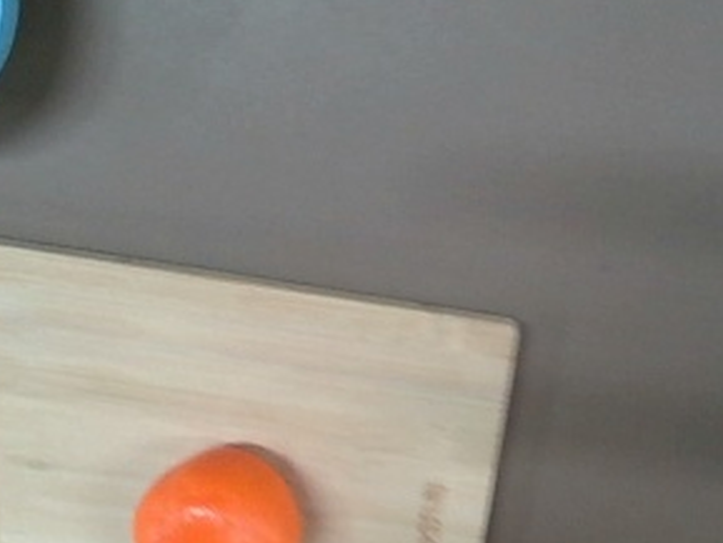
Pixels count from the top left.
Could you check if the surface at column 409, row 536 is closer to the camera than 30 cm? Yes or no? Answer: no
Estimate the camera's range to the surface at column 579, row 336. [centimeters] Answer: Looks like 45.1 cm.
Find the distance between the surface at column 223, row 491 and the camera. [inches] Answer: I'd estimate 16.9 in.
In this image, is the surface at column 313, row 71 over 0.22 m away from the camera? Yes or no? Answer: yes
